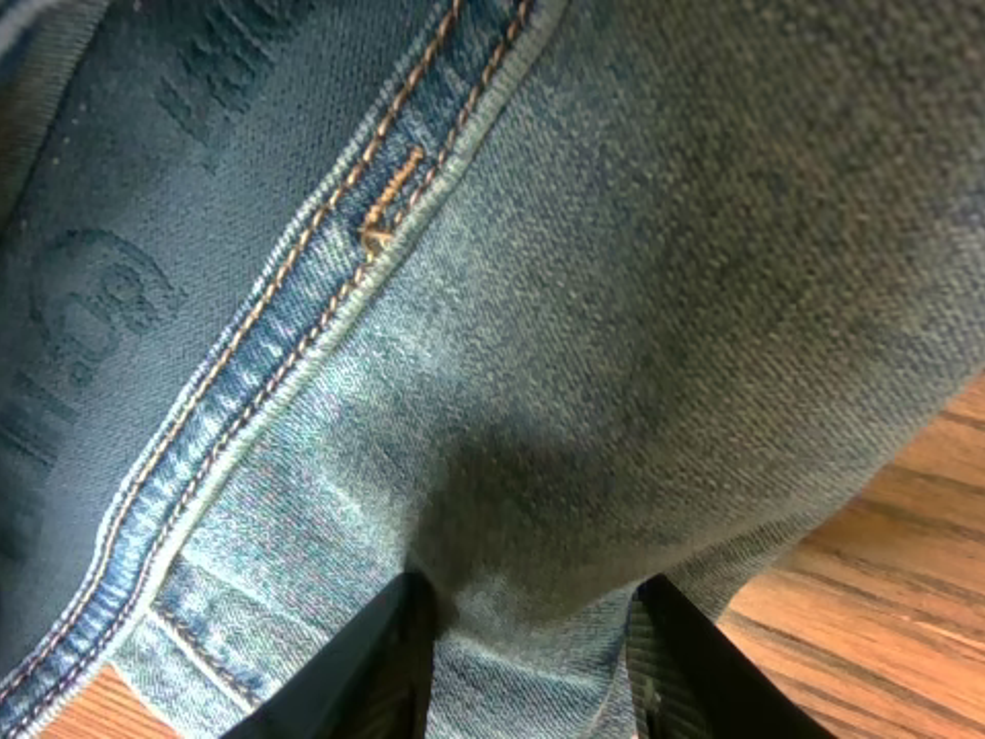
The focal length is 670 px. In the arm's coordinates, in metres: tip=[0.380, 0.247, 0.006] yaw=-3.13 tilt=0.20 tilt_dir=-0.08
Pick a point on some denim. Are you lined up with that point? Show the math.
Denim: pixel (672, 228)
Going straight down, the gripper lands at: (533, 587)
Offset right in the picture ≈ 0.016 m
Offset up in the picture ≈ 0.054 m
Picture right, in the arm's axes = (cos(yaw), sin(yaw)) = (cos(-3.13), sin(-3.13)) = (-1.000, -0.012)
Picture up, in the arm's axes = (-sin(yaw), cos(yaw)) = (0.012, -1.000)
Move = offset right * picture right + offset up * picture up = 0.016 * (-1.000, -0.012) + 0.054 * (0.012, -1.000) = (-0.015, -0.054) m
Goal = tip + move = (0.380, 0.247) + (-0.015, -0.054) = (0.365, 0.193) m
Length of the move = sqrt((-0.015)^2 + (-0.054)^2) = 0.056 m
Lined up (within 0.02 m)? 0.056 >= 0.02, so no
